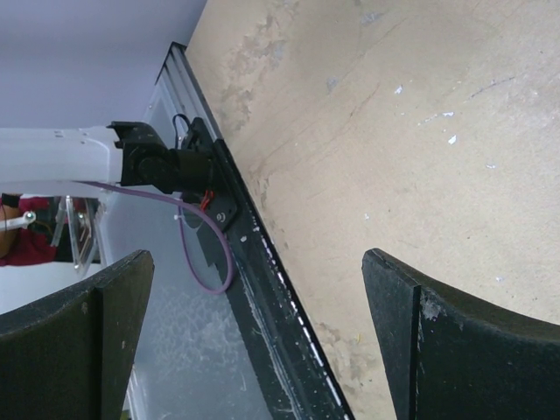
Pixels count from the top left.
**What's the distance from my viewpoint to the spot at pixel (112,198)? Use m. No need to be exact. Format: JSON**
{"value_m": 0.94}

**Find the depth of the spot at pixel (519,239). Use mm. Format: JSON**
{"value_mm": 269}

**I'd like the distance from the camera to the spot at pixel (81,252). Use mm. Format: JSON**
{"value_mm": 1246}

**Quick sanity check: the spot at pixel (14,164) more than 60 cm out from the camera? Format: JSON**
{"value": false}

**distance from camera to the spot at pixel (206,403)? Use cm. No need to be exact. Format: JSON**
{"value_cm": 56}

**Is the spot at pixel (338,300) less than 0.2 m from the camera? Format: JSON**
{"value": false}

